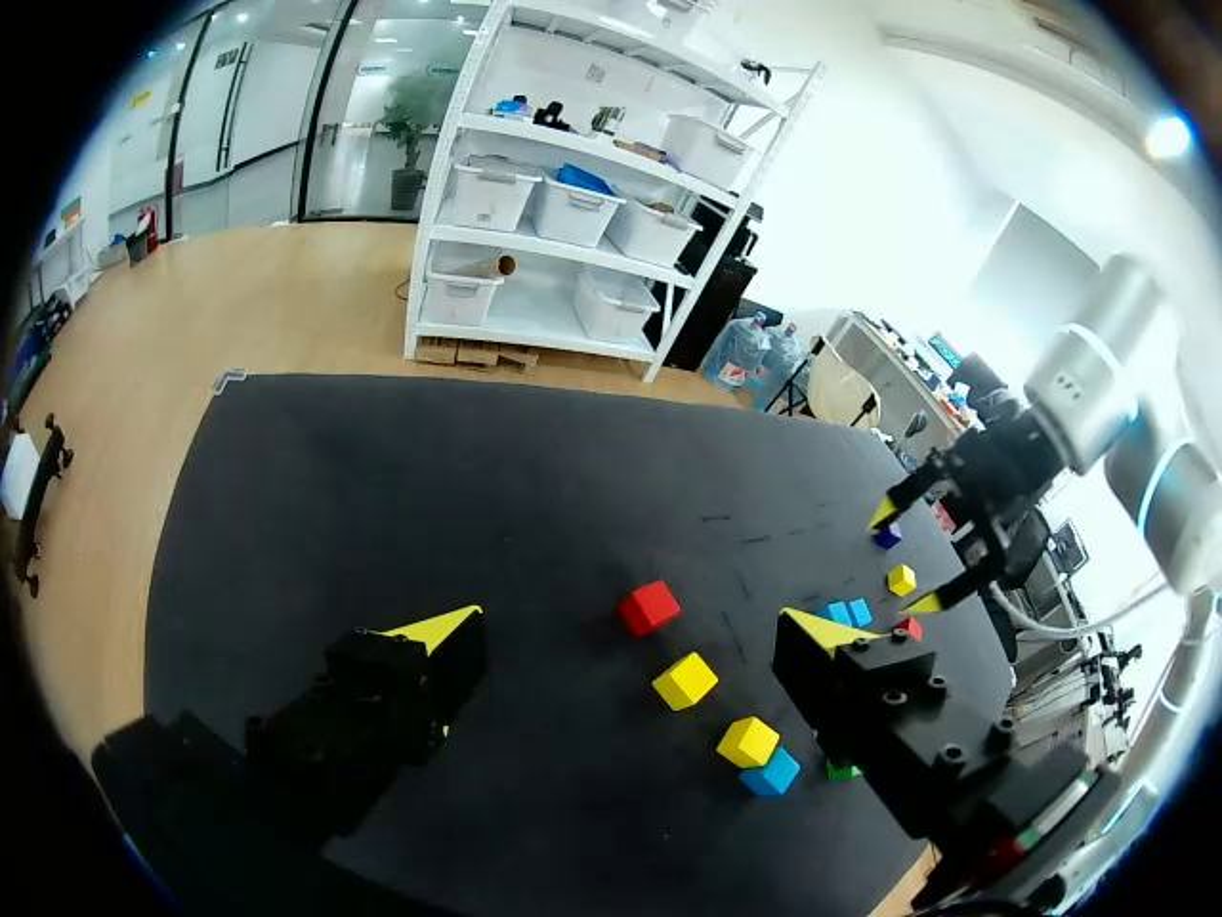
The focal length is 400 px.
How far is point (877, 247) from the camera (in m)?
2.144
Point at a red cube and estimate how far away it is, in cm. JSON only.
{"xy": [652, 606], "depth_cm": 28.1}
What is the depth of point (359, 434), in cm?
29.8
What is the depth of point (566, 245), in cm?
123.9
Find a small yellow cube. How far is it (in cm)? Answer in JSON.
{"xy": [902, 581], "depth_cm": 44.2}
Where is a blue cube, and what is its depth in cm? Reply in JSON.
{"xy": [766, 782], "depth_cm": 21.4}
